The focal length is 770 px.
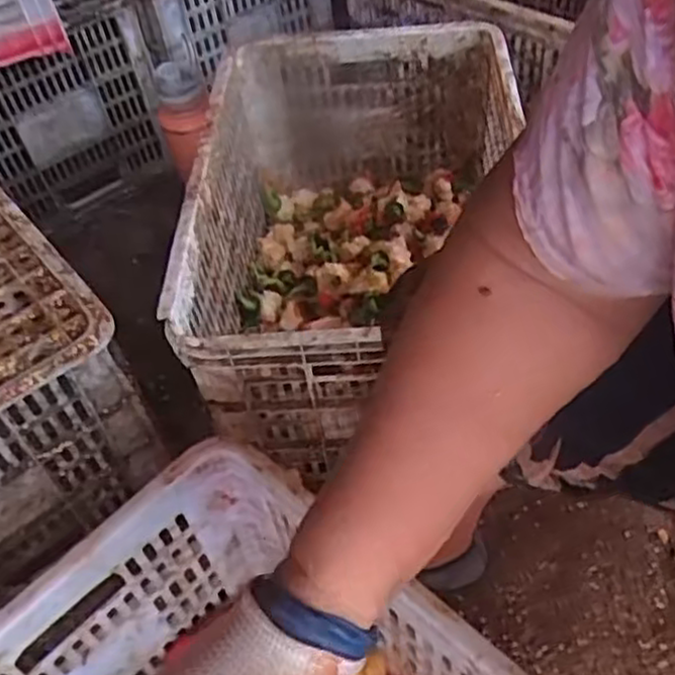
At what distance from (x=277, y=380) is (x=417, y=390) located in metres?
0.411

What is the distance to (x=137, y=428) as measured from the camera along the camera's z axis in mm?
809

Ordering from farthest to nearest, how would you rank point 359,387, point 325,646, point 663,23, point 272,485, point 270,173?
point 270,173 > point 359,387 > point 272,485 > point 325,646 > point 663,23

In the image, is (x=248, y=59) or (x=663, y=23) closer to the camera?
(x=663, y=23)

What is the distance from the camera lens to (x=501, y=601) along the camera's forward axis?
797mm

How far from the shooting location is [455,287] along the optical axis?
0.373m

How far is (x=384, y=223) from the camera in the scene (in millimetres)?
1042

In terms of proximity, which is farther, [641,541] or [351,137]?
[351,137]

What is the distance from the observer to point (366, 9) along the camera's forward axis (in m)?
1.206

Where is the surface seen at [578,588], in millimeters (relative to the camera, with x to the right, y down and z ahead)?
(250, 261, 800)

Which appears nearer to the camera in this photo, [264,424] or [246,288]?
[264,424]

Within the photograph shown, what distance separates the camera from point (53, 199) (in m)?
1.191

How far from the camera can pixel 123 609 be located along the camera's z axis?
2.079 ft

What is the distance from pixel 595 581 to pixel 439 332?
0.562 m

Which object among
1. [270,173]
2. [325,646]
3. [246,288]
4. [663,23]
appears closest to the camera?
[663,23]

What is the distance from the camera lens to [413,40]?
972 mm

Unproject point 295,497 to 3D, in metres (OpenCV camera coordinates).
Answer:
(-0.031, 0.118, 0.572)

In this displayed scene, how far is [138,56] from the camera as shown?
114.1 cm

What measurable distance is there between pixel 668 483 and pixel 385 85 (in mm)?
751

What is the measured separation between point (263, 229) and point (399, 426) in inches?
30.73

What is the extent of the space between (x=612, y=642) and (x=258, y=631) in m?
0.581

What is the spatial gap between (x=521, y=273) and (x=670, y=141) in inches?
4.50

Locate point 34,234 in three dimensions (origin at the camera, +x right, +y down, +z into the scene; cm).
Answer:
(-31.0, -10.5, 79.1)
